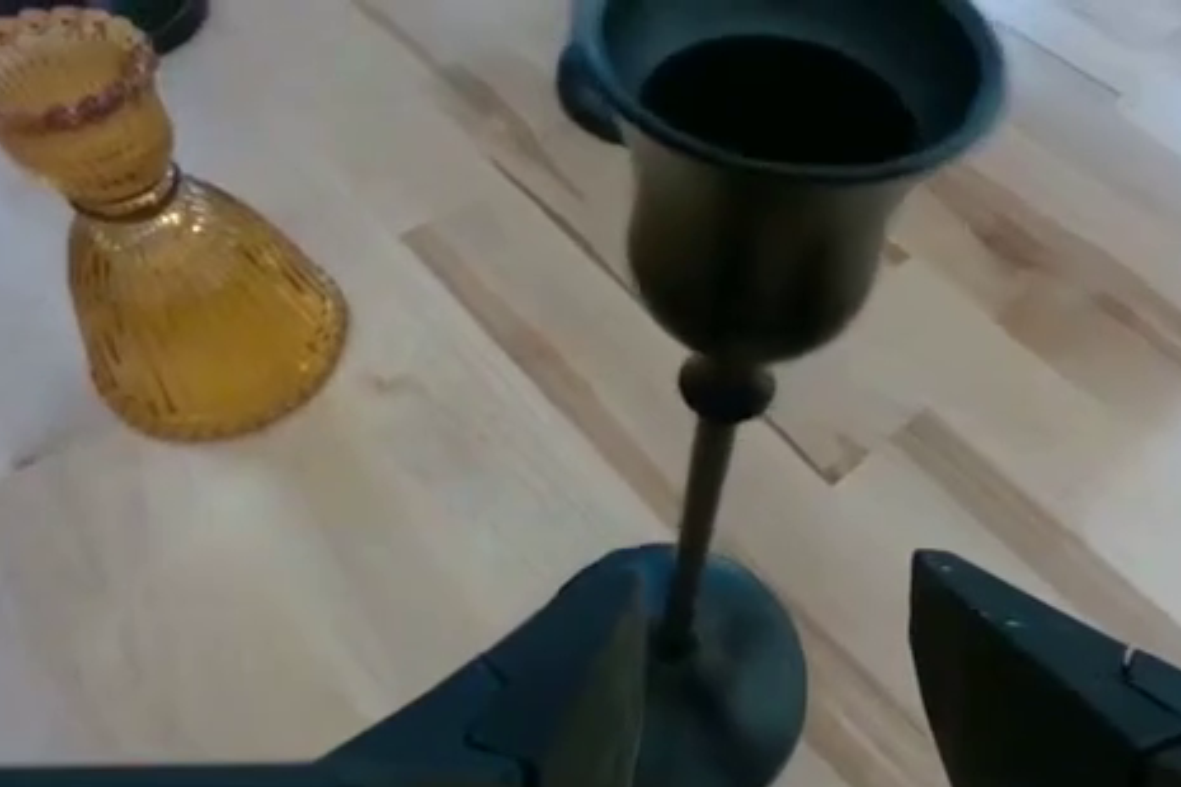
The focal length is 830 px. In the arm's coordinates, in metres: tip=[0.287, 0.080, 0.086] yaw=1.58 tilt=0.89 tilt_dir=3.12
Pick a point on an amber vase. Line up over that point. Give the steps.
Amber vase: at (209, 308)
Where the gripper would land: (747, 739)
Gap right in the picture ≈ -0.137 m
Gap up in the picture ≈ 0.099 m
Picture right, in the arm's axes = (cos(yaw), sin(yaw)) = (cos(1.58), sin(1.58)) = (-0.009, 1.000)
Picture up, in the arm's axes = (-sin(yaw), cos(yaw)) = (-1.000, -0.009)
Move = gap right · picture right + gap up · picture up = -0.137 · (-0.009, 1.000) + 0.099 · (-1.000, -0.009) = (-0.098, -0.138) m
New position = tip + move = (0.287, 0.080) + (-0.098, -0.138) = (0.189, -0.058) m
Distance to move = √((-0.098)² + (-0.138)²) = 0.169 m
Lined up before moving (within 0.02 m)? 0.169 ≥ 0.02, so no
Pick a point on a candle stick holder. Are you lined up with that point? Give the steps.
Candle stick holder: at (786, 110)
Where the gripper would land: (747, 739)
Gap right in the picture ≈ -0.007 m, after correcting for the viewing angle (in raw pixels, the point is right of the landing spot)
Gap up in the picture ≈ 0.027 m
Picture right, in the arm's axes = (cos(yaw), sin(yaw)) = (cos(1.58), sin(1.58)) = (-0.009, 1.000)
Picture up, in the arm's axes = (-sin(yaw), cos(yaw)) = (-1.000, -0.009)
Move = gap right · picture right + gap up · picture up = -0.007 · (-0.009, 1.000) + 0.027 · (-1.000, -0.009) = (-0.027, -0.007) m
New position = tip + move = (0.287, 0.080) + (-0.027, -0.007) = (0.260, 0.073) m
Distance to move = √((-0.027)² + (-0.007)²) = 0.028 m
Lined up (within 0.02 m)? 0.028 ≥ 0.02, so no
